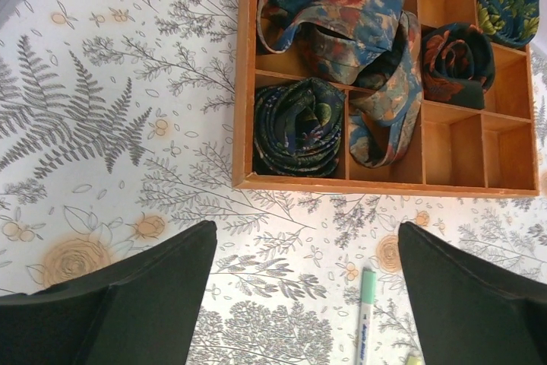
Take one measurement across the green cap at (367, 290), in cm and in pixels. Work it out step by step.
True span ≈ 3.1 cm
Endpoints: (367, 302), (369, 270)
Span in pixels = sqrt((369 - 367)^2 + (302 - 270)^2) = 32 px
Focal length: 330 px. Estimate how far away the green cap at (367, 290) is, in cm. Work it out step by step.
Distance from the camera = focal length * true span / span in pixels = 330 * 3.1 / 32 = 32.0 cm
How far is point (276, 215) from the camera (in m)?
0.300
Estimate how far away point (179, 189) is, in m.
0.270
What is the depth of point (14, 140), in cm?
23.0
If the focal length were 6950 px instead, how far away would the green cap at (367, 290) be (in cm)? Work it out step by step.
Distance from the camera = focal length * true span / span in pixels = 6950 * 3.1 / 32 = 673.3 cm
